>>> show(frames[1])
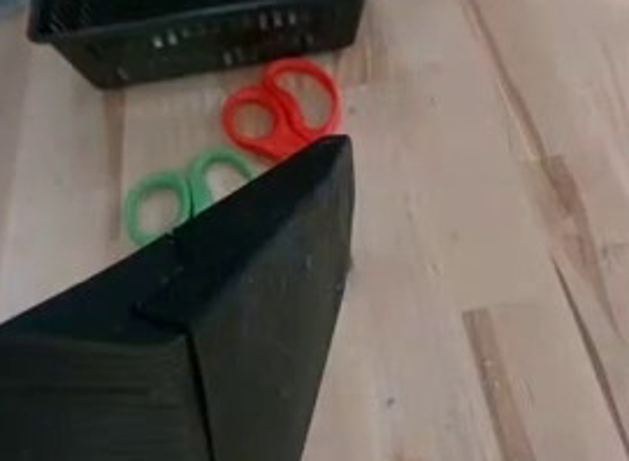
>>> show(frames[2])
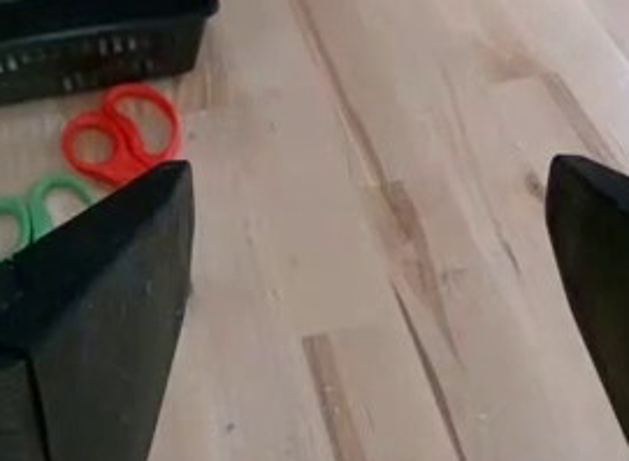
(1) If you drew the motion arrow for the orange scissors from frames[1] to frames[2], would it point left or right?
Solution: Left.
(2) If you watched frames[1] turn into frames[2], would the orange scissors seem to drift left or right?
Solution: Left.
